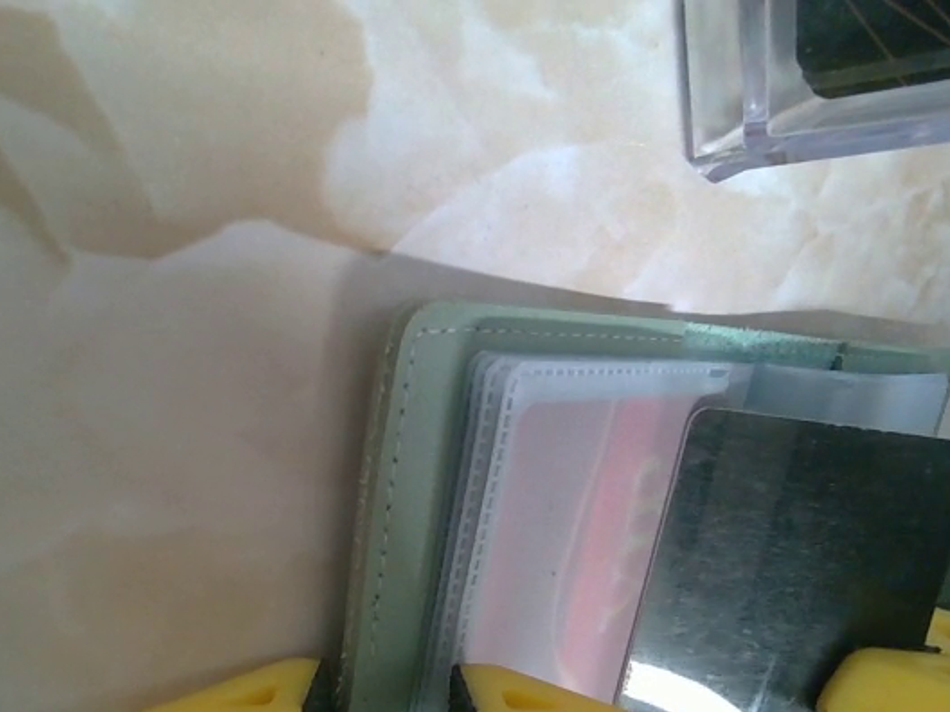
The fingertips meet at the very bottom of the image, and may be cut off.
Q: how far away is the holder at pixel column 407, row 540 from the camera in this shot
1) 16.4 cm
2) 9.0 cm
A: 2
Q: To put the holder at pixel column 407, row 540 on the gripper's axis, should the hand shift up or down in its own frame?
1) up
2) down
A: 1
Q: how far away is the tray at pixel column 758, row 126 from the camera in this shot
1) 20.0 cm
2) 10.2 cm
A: 2
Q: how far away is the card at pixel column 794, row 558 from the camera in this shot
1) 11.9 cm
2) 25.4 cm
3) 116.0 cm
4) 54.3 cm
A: 1
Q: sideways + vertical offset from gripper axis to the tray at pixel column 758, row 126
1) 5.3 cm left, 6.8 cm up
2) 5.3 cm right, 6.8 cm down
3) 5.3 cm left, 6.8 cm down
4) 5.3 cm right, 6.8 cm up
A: 4
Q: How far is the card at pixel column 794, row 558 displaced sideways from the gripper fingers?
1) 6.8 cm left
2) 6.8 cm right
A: 2
